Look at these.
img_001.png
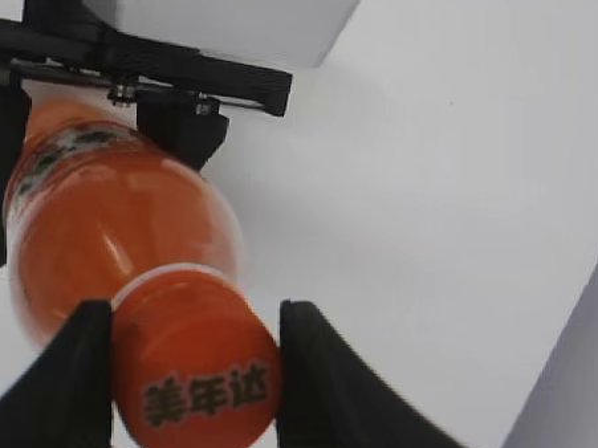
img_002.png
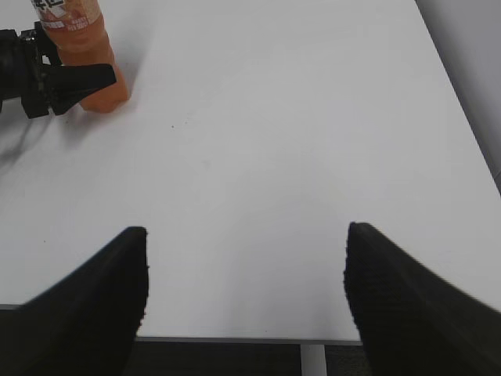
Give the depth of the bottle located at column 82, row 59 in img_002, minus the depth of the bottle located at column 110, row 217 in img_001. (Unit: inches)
10.4 inches.

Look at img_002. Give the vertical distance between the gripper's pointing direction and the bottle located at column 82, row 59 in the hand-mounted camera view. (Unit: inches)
Up 0.5 inches.

